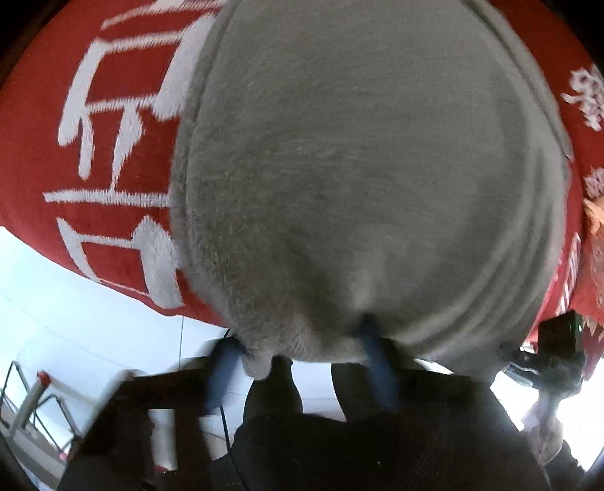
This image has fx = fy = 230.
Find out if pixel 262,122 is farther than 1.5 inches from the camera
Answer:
yes
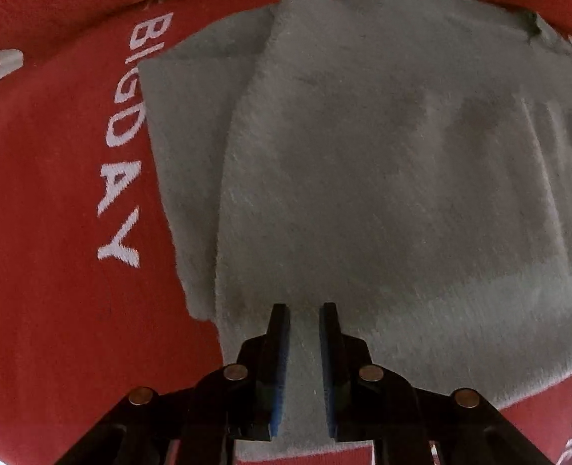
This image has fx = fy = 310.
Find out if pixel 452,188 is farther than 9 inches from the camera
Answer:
no
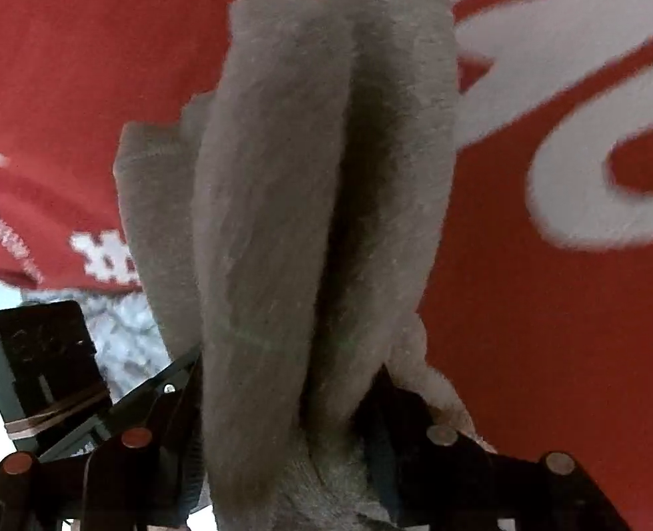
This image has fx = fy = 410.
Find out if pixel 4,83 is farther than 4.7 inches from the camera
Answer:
yes
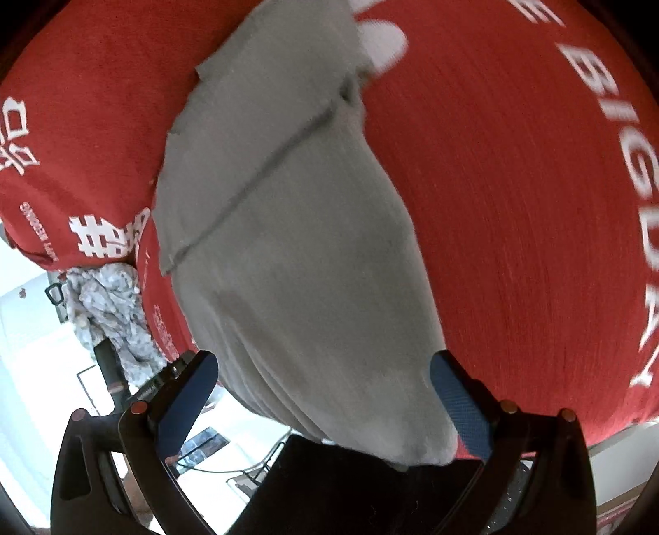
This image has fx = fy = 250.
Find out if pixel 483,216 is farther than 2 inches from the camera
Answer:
yes
